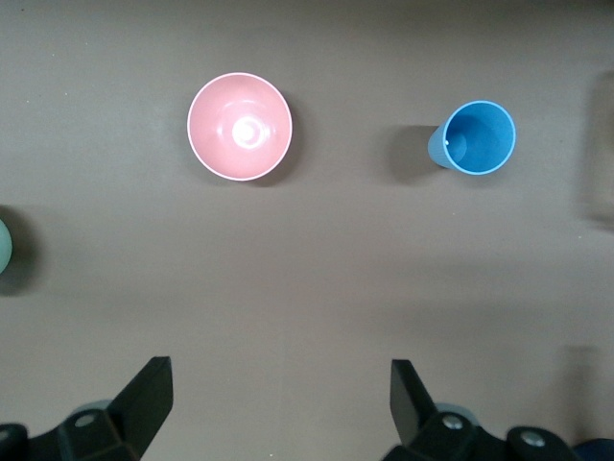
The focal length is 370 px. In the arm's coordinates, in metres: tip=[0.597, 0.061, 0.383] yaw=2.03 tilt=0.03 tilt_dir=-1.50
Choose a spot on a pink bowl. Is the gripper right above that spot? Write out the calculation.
Pink bowl: pixel (240, 119)
Going straight down, the gripper lands at: (308, 245)
Offset right in the picture ~ -0.092 m
Offset up in the picture ~ 0.181 m
Picture right, in the arm's axes = (cos(yaw), sin(yaw)) = (cos(2.03), sin(2.03)) = (-0.443, 0.896)
Picture up, in the arm's axes = (-sin(yaw), cos(yaw)) = (-0.896, -0.443)
Move = offset right * picture right + offset up * picture up = -0.092 * (-0.443, 0.896) + 0.181 * (-0.896, -0.443) = (-0.121, -0.163) m
Target = tip + move = (0.597, 0.061) + (-0.121, -0.163) = (0.476, -0.102) m
Length of the move = sqrt((-0.121)**2 + (-0.163)**2) = 0.203 m
Lined up (within 0.02 m)? 0.203 >= 0.02, so no
